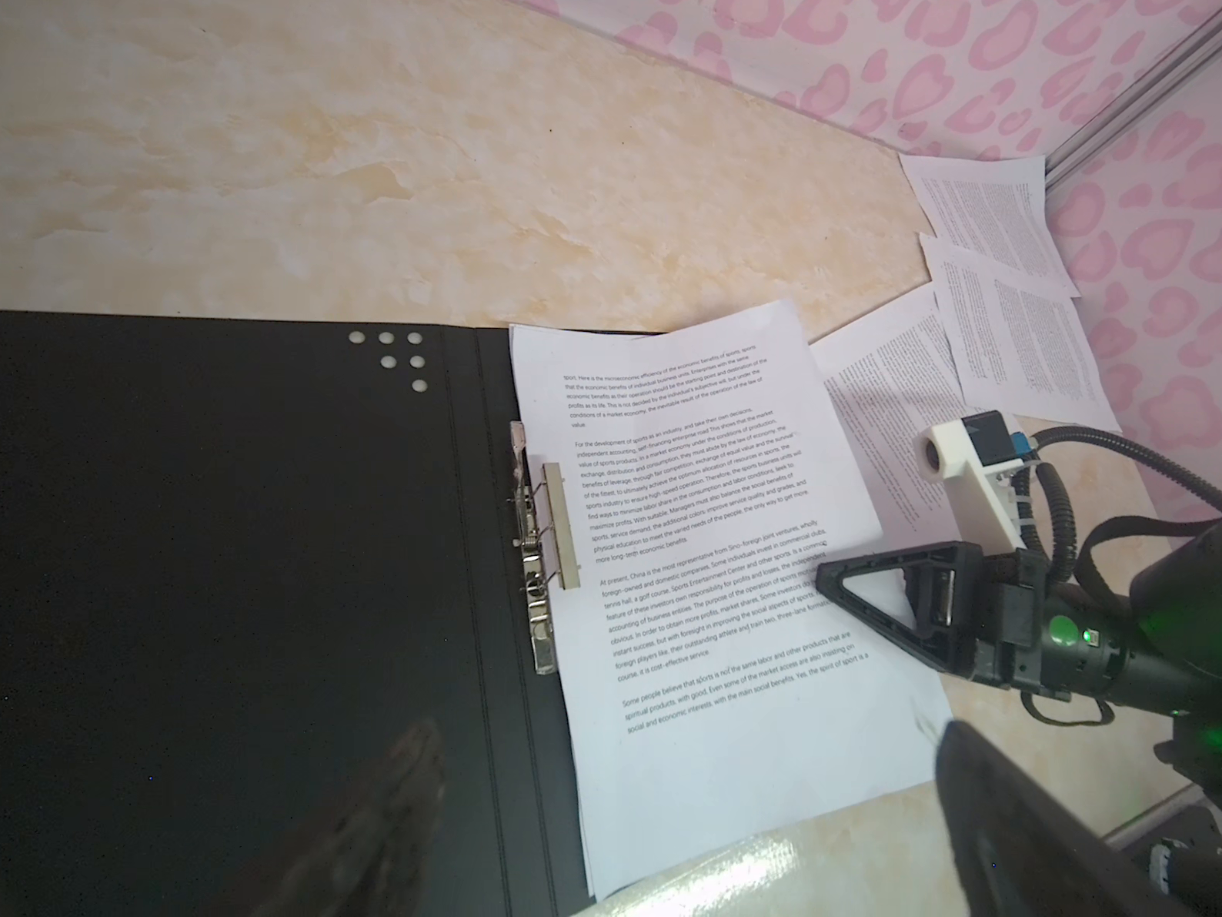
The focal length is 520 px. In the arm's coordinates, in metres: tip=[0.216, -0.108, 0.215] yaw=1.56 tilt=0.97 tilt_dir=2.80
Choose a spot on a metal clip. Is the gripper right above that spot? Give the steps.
Metal clip: pixel (552, 537)
Going straight down, the gripper lands at: (506, 726)
Offset right in the image ≈ 0.011 m
Offset up in the image ≈ 0.089 m
Image right, in the arm's axes = (cos(yaw), sin(yaw)) = (cos(1.56), sin(1.56)) = (0.011, 1.000)
Image up, in the arm's axes = (-sin(yaw), cos(yaw)) = (-1.000, 0.011)
Move = offset right · image right + offset up · image up = 0.011 · (0.011, 1.000) + 0.089 · (-1.000, 0.011) = (-0.089, 0.012) m
Goal = tip + move = (0.216, -0.108) + (-0.089, 0.012) = (0.127, -0.096) m
Distance to move = √((-0.089)² + 0.012²) = 0.090 m
Lined up (within 0.02 m)? 0.090 ≥ 0.02, so no
